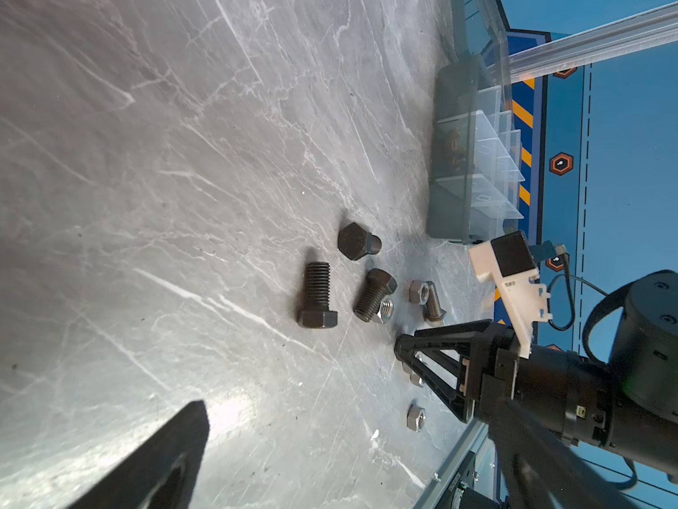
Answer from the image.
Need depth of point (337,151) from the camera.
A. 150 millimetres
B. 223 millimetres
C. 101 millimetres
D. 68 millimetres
B
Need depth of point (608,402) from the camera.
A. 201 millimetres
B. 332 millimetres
A
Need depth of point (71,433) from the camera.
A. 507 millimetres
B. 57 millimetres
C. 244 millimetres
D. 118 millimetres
D
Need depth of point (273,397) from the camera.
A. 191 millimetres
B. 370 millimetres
A
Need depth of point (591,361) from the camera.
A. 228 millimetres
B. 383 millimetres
A
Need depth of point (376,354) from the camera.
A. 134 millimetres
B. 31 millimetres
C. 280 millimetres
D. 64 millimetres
C
